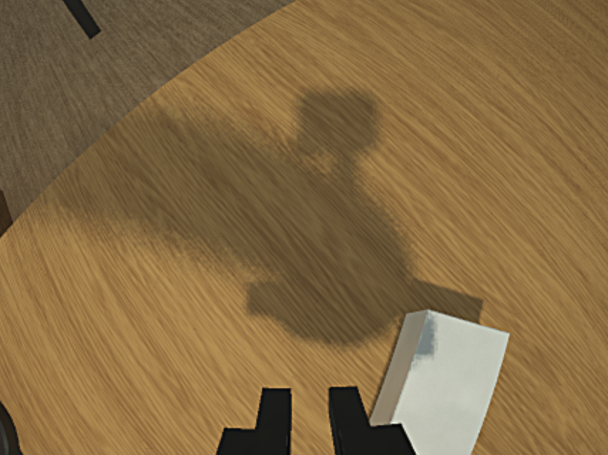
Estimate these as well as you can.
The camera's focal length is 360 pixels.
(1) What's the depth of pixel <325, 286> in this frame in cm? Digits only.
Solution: 27.3
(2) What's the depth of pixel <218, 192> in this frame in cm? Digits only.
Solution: 29.9
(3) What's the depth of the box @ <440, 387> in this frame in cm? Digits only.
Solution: 19.1
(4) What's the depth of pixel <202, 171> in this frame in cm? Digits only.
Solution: 30.6
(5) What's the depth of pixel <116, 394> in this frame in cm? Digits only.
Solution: 25.4
